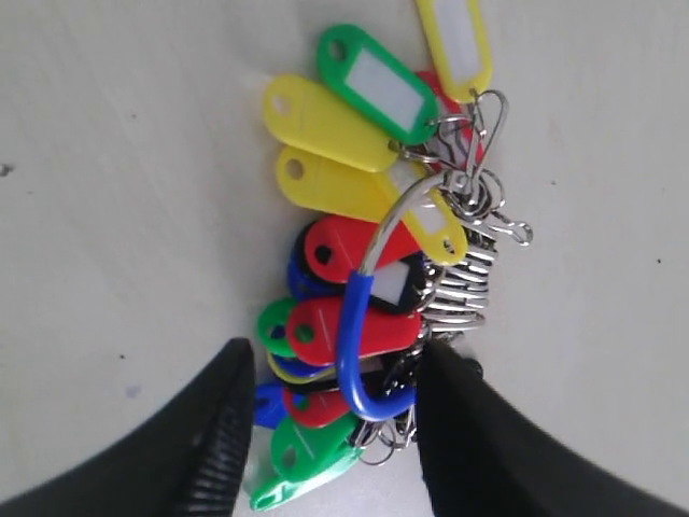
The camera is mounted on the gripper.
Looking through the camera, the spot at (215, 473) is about 8.1 cm away.
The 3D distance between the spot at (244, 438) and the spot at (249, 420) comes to 0.4 cm.
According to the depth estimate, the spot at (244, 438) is 10.3 cm from the camera.
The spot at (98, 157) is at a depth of 13.8 cm.
